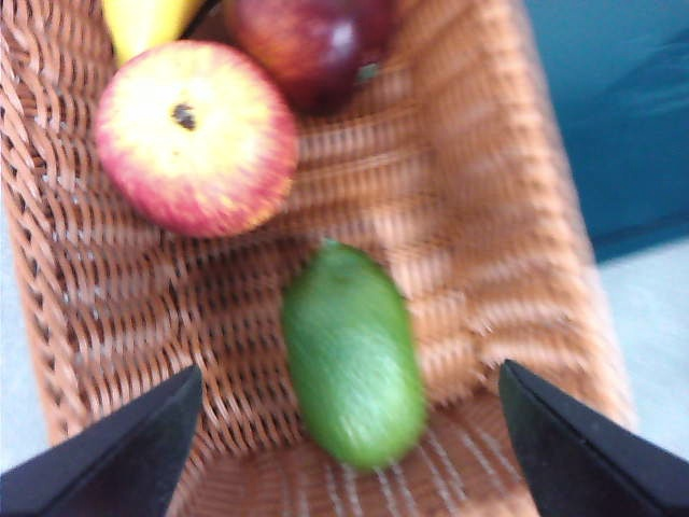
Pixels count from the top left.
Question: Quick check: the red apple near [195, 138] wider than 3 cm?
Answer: Yes.

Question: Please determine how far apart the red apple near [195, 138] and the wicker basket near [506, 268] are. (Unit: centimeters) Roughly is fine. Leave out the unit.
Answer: 13

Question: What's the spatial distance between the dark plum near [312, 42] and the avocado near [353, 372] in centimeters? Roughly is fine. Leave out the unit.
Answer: 12

